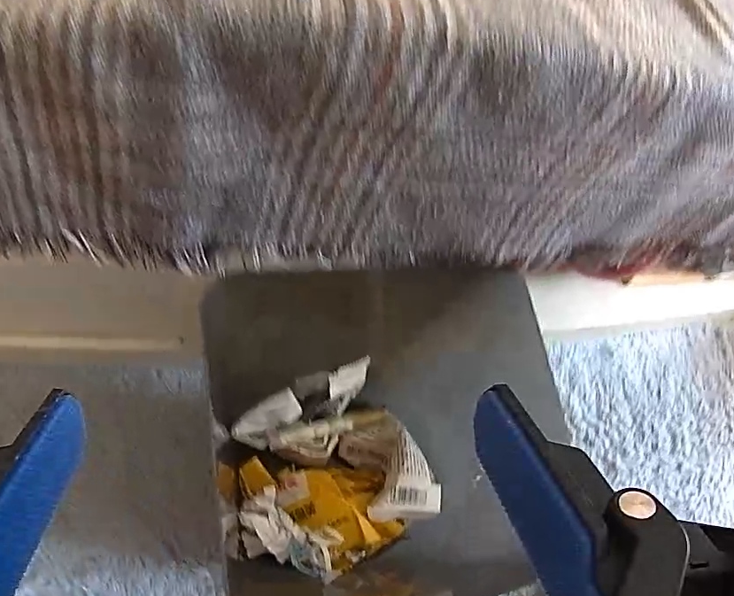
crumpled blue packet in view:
No.
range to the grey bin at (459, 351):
299 millimetres.
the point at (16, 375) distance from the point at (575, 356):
589 millimetres.
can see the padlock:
No.
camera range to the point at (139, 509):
417 millimetres.
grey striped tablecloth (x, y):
(194, 32)
